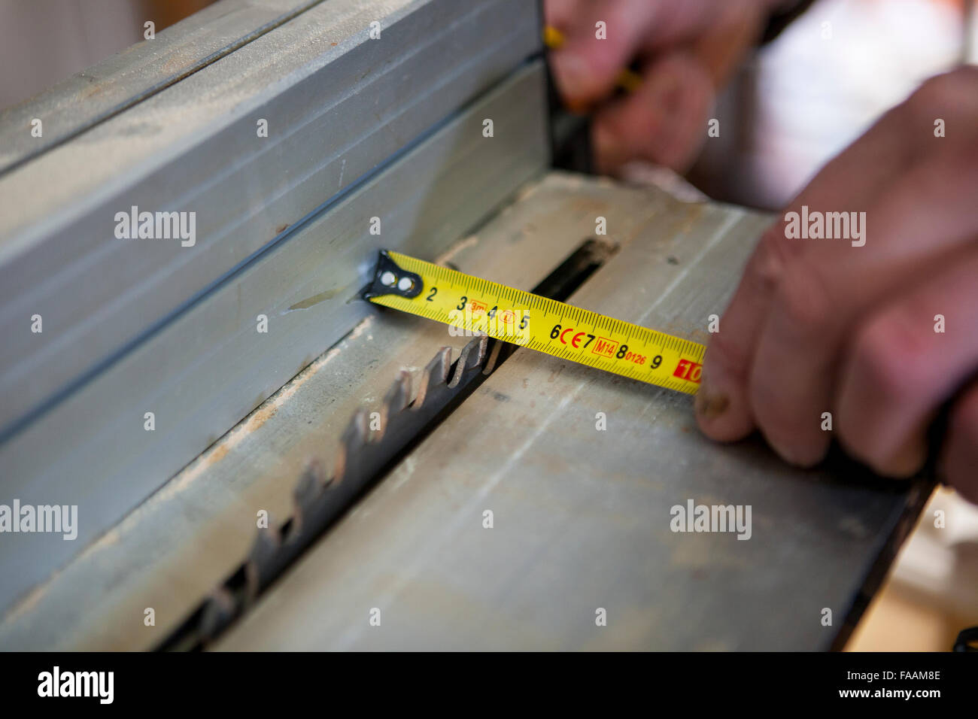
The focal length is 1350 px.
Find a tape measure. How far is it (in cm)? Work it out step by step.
Location: (536, 323)
Edges: (375, 273), (700, 373)
Size in pixels = √((700 − 375)² + (373 − 273)²) = 340 px
Real size ≈ 9.9 cm
Distance = focal length × real size / size in pixels = 1350 × 9.9 / 340 = 39.3 cm
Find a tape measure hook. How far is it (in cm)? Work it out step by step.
Location: (392, 280)
Edges: (374, 277), (423, 285)
Size in pixels = √((423 − 374)² + (285 − 277)²) = 50 px
Real size ≈ 1.5 cm
Distance = focal length × real size / size in pixels = 1350 × 1.5 / 50 = 40.5 cm
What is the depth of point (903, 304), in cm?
31.3
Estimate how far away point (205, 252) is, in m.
0.35
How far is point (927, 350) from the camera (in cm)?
30.8
